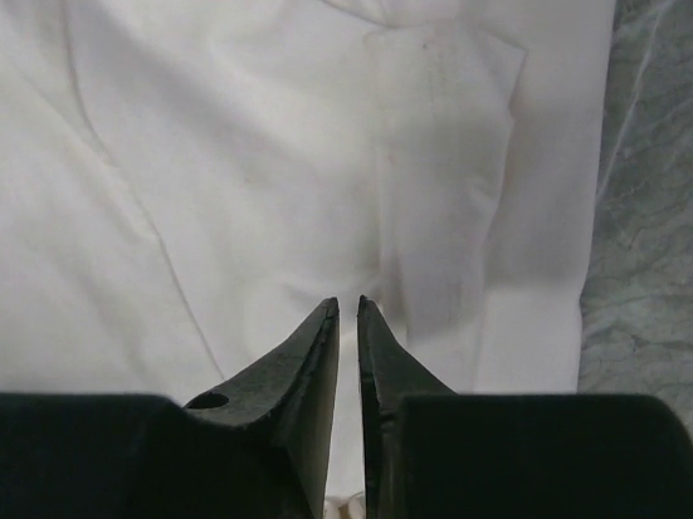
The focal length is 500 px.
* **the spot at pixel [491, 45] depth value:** 137 mm
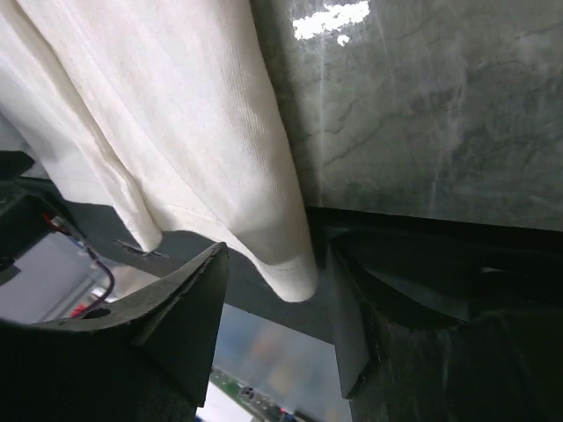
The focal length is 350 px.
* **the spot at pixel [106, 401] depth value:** 59 mm
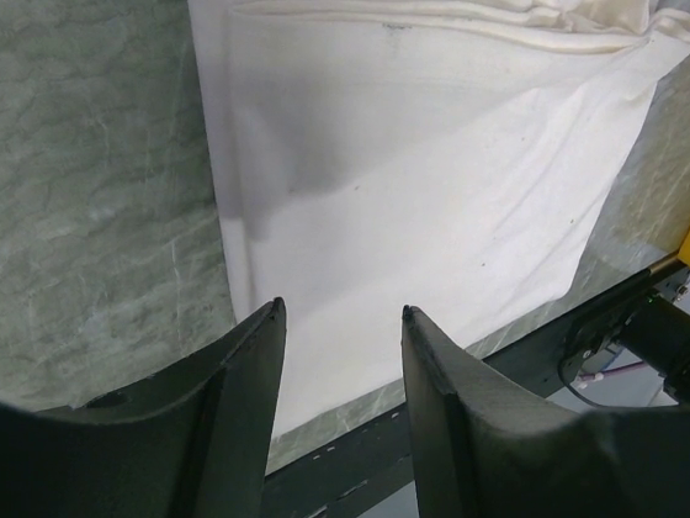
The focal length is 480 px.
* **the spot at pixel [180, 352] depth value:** 212 mm
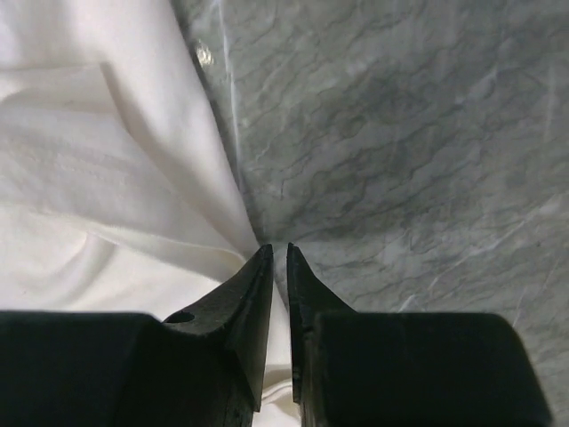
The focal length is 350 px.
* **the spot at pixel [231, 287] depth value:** 98 mm
